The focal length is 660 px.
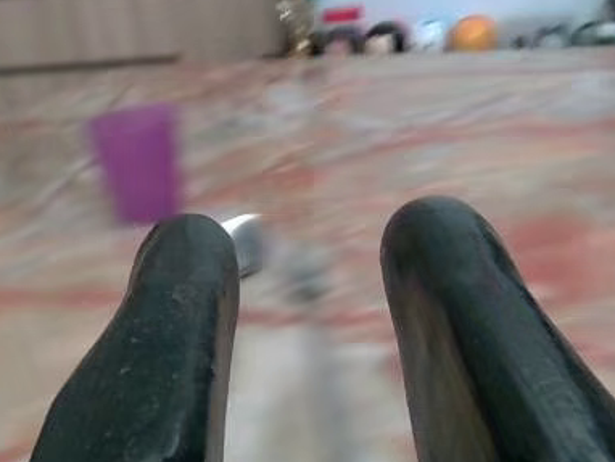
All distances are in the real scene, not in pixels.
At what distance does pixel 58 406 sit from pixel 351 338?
28.4cm

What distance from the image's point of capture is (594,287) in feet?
1.186

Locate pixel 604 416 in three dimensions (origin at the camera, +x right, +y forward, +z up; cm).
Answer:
(2.8, 6.3, -1.7)

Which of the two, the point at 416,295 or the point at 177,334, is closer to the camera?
the point at 177,334

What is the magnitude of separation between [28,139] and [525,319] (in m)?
0.842

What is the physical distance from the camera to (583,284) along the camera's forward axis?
36.4 centimetres

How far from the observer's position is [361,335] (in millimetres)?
343

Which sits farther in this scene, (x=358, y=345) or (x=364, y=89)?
(x=364, y=89)

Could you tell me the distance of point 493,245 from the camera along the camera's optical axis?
0.301 ft

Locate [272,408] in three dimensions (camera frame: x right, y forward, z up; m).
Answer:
(-0.016, 0.301, -0.080)

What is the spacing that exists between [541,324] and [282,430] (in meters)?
0.232

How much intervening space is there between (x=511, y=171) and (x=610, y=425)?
0.474 m

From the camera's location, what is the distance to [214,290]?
0.081 meters

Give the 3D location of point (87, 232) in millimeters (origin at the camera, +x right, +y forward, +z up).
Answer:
(-172, 505, -1)

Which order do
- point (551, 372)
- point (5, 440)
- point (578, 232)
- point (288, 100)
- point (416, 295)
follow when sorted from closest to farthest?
1. point (551, 372)
2. point (416, 295)
3. point (5, 440)
4. point (578, 232)
5. point (288, 100)

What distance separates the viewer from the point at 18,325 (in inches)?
15.47

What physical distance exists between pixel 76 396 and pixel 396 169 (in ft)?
1.629

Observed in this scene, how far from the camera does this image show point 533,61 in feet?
2.789

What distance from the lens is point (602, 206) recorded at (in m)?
0.444

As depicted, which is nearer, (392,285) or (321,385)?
(392,285)

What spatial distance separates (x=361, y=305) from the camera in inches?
14.47

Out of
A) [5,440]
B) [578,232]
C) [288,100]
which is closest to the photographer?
[5,440]

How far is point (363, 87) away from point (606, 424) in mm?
783
